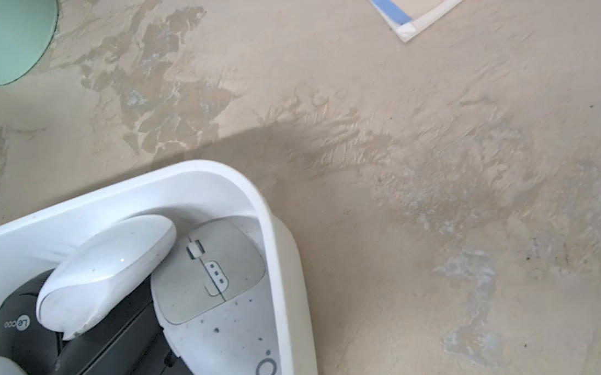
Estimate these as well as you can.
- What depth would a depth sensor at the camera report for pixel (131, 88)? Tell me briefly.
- Along the camera's viewing axis, pixel (131, 88) is 33.9 centimeters out.
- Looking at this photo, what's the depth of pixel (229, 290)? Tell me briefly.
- The z-distance from the camera to pixel (229, 290) is 19.9 centimeters.
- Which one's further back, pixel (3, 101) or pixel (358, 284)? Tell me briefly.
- Of pixel (3, 101) and pixel (358, 284), the more distant from the viewpoint is pixel (3, 101).
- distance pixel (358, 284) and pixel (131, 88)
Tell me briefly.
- Measured in 3D, the distance from pixel (358, 284) to pixel (131, 88) is 25.1 centimeters.
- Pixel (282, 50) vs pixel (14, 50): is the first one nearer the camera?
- yes
